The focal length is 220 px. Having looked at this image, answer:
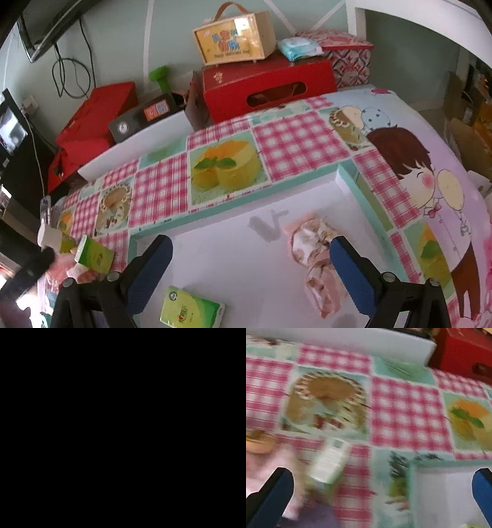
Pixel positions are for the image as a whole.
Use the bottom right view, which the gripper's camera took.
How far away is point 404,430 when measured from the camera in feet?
0.954

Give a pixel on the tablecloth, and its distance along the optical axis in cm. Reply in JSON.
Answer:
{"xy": [404, 410], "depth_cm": 31.0}

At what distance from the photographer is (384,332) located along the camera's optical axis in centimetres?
36.7

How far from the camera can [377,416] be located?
293 millimetres

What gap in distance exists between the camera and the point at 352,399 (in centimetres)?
29.8

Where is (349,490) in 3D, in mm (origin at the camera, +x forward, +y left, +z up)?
(229, 22, -68)

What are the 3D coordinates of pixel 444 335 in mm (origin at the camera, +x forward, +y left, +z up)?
(433, -169, 206)

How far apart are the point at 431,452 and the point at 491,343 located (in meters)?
0.386

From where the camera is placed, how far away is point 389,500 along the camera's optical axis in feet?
0.760

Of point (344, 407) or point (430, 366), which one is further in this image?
point (430, 366)

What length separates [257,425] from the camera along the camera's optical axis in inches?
9.61

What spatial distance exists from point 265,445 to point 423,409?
22.7 cm

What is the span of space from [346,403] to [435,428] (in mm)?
132

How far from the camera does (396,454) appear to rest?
26.7cm

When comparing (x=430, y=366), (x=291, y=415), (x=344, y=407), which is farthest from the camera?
(x=430, y=366)

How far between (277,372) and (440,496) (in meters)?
0.277

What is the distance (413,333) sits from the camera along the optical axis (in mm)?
384

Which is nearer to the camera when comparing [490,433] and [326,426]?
[326,426]
